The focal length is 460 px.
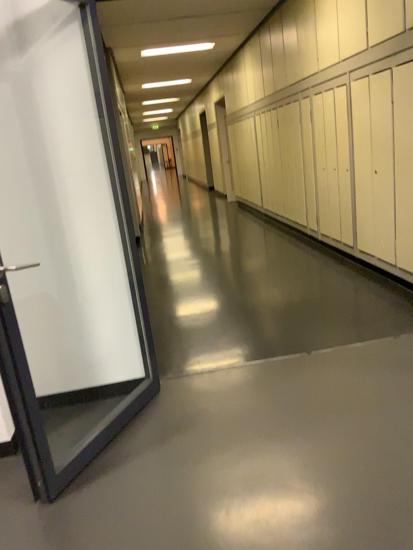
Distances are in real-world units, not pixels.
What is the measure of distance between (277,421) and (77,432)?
1.03 metres

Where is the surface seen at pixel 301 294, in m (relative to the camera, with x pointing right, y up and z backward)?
(0.87, -0.23, -4.14)

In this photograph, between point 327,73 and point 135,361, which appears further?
point 327,73

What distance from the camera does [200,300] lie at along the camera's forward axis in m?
4.41

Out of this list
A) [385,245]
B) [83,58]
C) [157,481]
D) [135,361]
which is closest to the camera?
[157,481]

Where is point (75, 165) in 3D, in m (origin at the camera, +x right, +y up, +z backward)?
(-0.70, 0.56, -2.45)

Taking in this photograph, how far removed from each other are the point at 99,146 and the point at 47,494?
1.68 metres

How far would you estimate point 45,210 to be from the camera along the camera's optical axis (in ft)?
8.16

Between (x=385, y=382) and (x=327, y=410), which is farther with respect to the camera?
(x=385, y=382)

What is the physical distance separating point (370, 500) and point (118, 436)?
1.26m

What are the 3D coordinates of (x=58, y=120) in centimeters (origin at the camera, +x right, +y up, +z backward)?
(-77, 78, -239)

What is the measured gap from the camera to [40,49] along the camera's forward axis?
2297 mm

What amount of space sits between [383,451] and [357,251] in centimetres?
285

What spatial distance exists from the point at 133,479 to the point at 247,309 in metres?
2.14

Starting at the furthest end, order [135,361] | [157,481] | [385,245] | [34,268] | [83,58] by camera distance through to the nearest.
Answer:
1. [385,245]
2. [135,361]
3. [34,268]
4. [83,58]
5. [157,481]

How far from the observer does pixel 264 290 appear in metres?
4.44

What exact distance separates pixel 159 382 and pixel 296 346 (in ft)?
3.19

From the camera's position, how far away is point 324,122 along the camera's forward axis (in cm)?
475

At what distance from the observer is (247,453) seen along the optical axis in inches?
83.8

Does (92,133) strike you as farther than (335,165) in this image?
No

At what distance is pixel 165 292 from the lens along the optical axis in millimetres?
4770

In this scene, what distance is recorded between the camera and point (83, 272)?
8.52 ft

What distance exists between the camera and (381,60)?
3.65 metres
